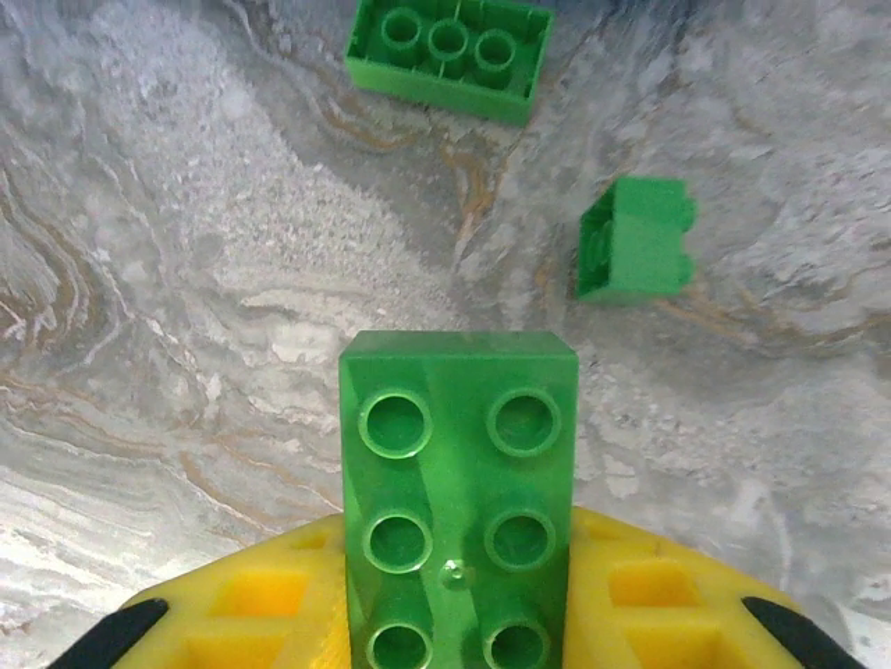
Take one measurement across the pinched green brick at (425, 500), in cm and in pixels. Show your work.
Real span ~ 3.1 cm
Edges: (344, 500), (571, 500)
Apparent span = 571 - 344 = 227 px
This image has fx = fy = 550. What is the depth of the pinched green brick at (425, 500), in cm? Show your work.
Distance from the camera = focal length * real span / apparent span = 550 * 3.1 / 227 = 7.5 cm
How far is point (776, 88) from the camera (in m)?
0.196
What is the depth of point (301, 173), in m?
0.200
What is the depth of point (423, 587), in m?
0.075
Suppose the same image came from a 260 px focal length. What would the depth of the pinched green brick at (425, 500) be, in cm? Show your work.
Distance from the camera = focal length * real span / apparent span = 260 * 3.1 / 227 = 3.6 cm
